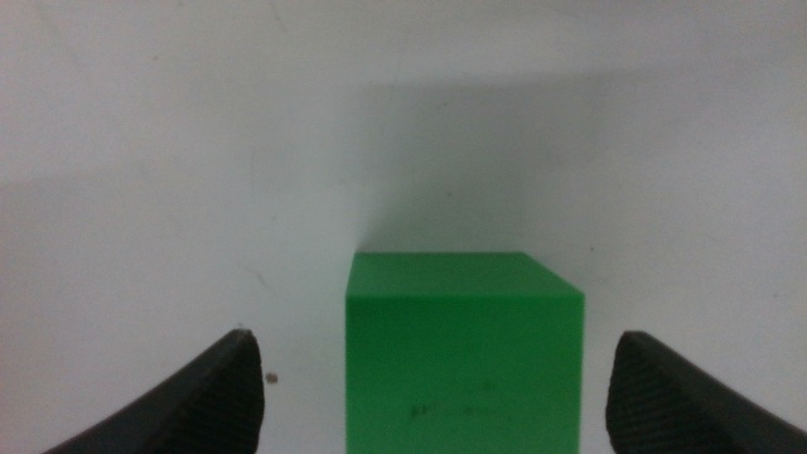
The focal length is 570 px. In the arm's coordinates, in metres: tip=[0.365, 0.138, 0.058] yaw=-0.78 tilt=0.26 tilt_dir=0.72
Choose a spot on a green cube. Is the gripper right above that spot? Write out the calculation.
Green cube: at (467, 319)
Going straight down, the gripper lands at: (434, 373)
Error right in the image: about 0.006 m
Error up in the image: about 0.012 m
Image right, in the arm's axes = (cos(yaw), sin(yaw)) = (cos(-0.78), sin(-0.78)) = (0.711, -0.703)
Image up, in the arm's axes = (-sin(yaw), cos(yaw)) = (0.703, 0.711)
Move = error right * image right + error up * image up = 0.006 * (0.711, -0.703) + 0.012 * (0.703, 0.711) = (0.013, 0.004) m
Goal = tip + move = (0.365, 0.138) + (0.013, 0.004) = (0.378, 0.142) m
Distance to move = sqrt(0.013^2 + 0.004^2) = 0.014 m
Lined up (within 0.02 m)? 0.014 < 0.02, so yes
